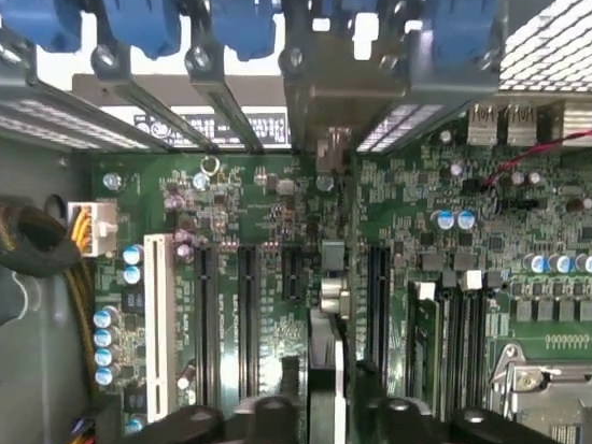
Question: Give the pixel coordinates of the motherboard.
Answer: (265,212)

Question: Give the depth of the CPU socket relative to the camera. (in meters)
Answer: 0.198 m.

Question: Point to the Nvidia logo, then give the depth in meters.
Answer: I can't answer that: there isn't an Nvidia logo in the photo.

